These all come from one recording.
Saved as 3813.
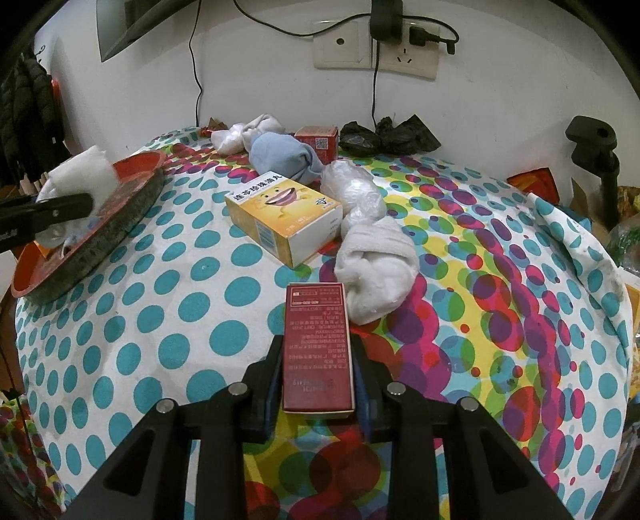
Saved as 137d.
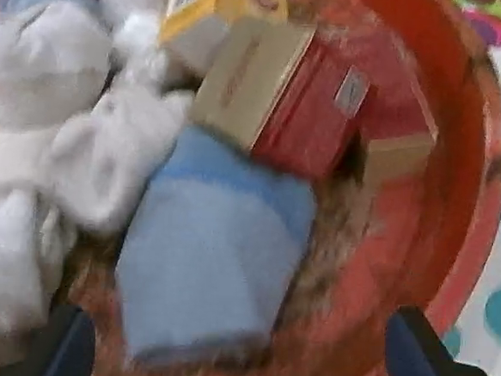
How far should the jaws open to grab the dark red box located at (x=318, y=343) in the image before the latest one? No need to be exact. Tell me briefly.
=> About 28 mm.
